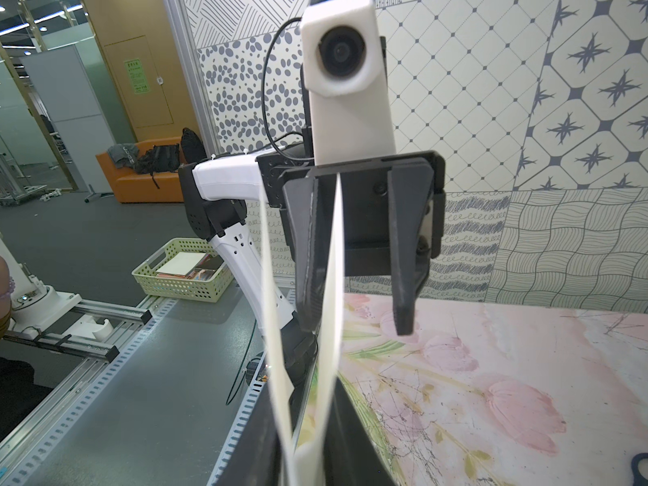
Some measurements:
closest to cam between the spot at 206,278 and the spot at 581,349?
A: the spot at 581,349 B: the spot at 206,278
A
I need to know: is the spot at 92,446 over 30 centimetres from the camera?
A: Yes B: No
A
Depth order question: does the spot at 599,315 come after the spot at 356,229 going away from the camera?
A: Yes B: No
A
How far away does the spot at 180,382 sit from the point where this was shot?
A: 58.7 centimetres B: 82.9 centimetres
A
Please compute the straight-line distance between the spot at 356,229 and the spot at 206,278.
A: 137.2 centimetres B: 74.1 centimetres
B
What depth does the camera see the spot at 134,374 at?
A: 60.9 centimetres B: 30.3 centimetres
A
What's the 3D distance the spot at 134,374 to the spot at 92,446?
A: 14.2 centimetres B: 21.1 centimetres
A
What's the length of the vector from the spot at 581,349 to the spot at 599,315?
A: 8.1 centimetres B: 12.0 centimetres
B
